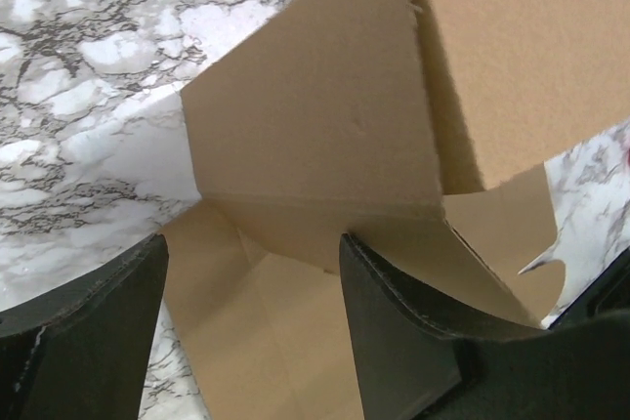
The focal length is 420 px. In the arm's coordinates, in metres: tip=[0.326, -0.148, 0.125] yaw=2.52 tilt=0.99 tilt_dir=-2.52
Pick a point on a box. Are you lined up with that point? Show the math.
Box: pixel (379, 119)
Where the gripper would land, going straight down: (175, 229)
Offset right in the picture ~ 0.012 m
Offset up in the picture ~ 0.035 m
Picture right, in the arm's axes = (cos(yaw), sin(yaw)) = (cos(2.52), sin(2.52)) = (-0.813, 0.582)
Picture up, in the arm's axes = (-sin(yaw), cos(yaw)) = (-0.582, -0.813)
Move = offset right * picture right + offset up * picture up = 0.012 * (-0.813, 0.582) + 0.035 * (-0.582, -0.813) = (-0.030, -0.021) m
Goal = tip + move = (0.326, -0.148) + (-0.030, -0.021) = (0.296, -0.169) m
Length of the move = sqrt((-0.030)**2 + (-0.021)**2) = 0.037 m
Lined up (within 0.02 m)? 0.037 >= 0.02, so no
